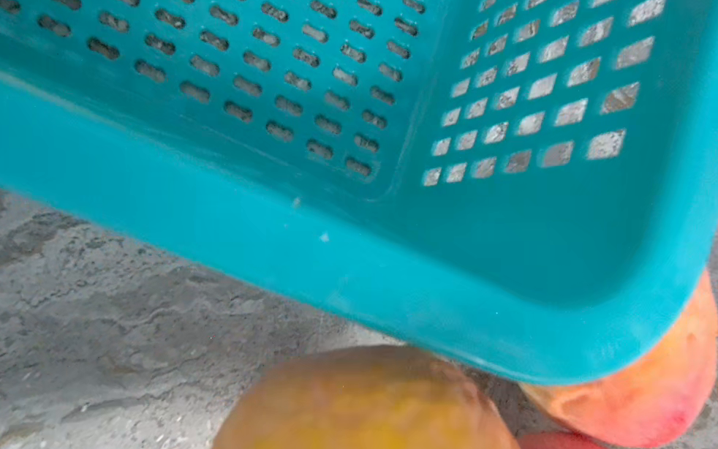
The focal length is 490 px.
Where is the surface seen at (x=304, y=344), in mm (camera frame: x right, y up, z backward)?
(-20, -41, -175)

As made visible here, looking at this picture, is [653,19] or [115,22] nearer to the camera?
[653,19]

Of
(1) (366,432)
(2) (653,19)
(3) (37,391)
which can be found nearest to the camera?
(1) (366,432)

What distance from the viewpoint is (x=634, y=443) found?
137 millimetres

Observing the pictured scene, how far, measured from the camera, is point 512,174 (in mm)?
135

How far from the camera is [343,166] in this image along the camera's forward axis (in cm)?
18.2

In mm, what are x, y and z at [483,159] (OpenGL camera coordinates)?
(37, 18, -149)

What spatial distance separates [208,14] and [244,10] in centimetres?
1.2

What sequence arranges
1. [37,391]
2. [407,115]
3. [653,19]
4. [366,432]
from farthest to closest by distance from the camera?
[407,115] > [37,391] > [653,19] > [366,432]

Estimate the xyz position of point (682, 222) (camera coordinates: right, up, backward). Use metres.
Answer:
(0.060, 0.000, -0.090)

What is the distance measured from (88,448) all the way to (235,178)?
0.433 ft

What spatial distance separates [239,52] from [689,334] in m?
0.162

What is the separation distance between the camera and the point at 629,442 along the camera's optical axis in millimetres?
137

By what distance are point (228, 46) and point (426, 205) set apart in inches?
3.34

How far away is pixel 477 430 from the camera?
8.1cm

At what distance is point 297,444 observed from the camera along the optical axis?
7.6 centimetres

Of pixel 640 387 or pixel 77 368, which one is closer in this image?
pixel 640 387

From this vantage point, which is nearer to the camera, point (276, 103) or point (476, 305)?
point (476, 305)

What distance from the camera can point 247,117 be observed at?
17.8cm

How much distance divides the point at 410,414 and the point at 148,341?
0.383 ft

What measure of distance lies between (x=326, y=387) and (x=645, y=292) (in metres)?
0.060

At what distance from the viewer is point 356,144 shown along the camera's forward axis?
0.610 feet

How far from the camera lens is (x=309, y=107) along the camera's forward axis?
0.596 ft
